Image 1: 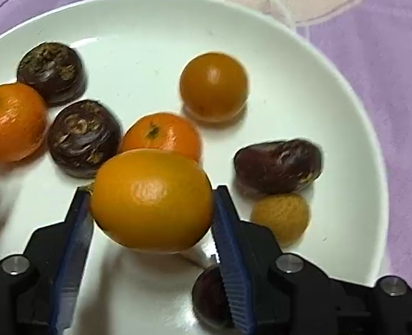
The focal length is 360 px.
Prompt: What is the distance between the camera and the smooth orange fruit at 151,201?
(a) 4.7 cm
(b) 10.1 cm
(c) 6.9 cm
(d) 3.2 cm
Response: b

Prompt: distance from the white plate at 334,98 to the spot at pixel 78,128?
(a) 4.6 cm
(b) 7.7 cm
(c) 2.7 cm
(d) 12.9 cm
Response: d

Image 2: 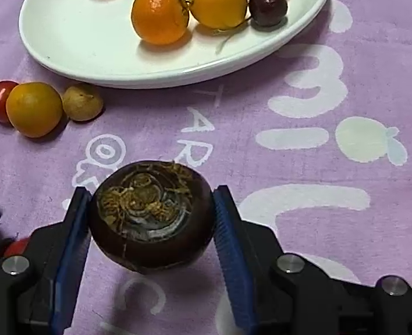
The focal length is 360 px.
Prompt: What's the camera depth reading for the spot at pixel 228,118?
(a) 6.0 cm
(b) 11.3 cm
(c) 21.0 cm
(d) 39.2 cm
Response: c

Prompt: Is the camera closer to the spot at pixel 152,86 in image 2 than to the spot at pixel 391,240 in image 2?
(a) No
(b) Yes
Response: a

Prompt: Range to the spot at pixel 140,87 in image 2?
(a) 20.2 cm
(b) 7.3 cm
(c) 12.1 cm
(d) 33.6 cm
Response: a

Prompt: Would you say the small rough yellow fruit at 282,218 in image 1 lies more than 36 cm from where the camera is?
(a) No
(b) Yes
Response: a

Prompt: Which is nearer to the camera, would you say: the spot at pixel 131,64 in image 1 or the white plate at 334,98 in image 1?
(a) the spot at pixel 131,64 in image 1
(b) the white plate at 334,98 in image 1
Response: b

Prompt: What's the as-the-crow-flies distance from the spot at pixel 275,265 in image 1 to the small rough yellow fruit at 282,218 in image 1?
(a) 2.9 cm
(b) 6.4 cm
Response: b

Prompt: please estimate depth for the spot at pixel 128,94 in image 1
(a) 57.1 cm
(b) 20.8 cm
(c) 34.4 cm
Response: b

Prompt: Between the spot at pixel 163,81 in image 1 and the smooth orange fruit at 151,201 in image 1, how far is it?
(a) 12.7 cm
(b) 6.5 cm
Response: a

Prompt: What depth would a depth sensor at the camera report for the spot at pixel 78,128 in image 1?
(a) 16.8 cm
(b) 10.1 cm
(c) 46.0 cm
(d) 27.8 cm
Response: a

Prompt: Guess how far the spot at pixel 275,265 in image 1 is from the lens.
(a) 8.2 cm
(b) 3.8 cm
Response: a

